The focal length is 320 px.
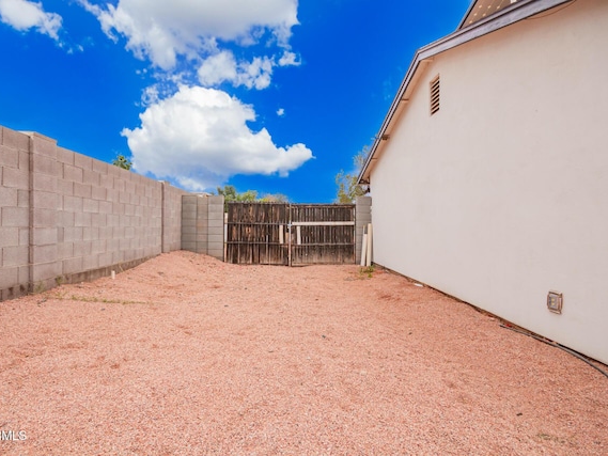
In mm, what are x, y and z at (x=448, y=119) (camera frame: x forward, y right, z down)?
(5318, 2339, -1774)

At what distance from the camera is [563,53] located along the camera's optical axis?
10.6 ft

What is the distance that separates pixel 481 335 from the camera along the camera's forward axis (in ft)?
11.7

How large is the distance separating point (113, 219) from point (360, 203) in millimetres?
6710

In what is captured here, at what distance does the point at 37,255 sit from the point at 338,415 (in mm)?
4397

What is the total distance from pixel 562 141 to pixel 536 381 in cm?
222

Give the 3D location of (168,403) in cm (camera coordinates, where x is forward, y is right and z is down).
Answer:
(207, -89, 114)

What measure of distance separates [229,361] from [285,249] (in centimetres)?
716

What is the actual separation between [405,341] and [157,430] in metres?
2.62

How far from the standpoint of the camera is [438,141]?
18.6 feet

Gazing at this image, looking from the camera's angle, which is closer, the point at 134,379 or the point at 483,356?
the point at 134,379

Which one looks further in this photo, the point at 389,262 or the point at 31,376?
the point at 389,262

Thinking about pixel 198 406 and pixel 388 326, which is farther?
pixel 388 326

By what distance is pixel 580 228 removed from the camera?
3.00 meters

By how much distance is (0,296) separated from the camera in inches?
144

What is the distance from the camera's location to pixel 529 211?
140 inches

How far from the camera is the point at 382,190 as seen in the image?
9124 mm

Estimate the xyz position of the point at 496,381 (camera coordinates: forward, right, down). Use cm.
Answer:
(265, 155, 124)

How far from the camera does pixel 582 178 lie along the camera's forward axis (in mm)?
2979

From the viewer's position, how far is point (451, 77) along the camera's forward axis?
526 cm

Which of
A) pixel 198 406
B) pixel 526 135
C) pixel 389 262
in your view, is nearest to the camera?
pixel 198 406

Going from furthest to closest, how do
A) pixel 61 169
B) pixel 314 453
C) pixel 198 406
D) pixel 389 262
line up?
1. pixel 389 262
2. pixel 61 169
3. pixel 198 406
4. pixel 314 453

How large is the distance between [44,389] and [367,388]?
228 cm
